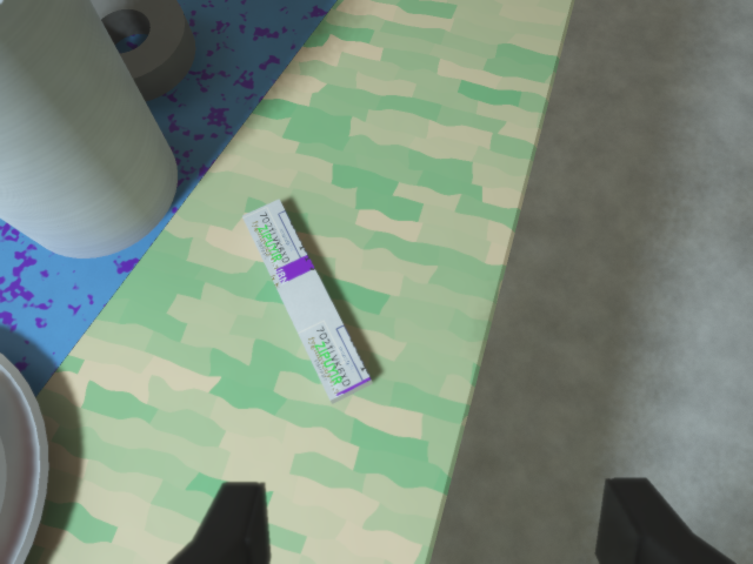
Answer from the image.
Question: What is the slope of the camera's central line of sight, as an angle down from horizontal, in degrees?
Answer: 68

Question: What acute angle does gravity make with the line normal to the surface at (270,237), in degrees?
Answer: 0

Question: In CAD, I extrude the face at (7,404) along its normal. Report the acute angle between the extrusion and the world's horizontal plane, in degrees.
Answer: 68

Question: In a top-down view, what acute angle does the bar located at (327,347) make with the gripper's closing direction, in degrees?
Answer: 64

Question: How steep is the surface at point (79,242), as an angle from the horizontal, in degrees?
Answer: 87

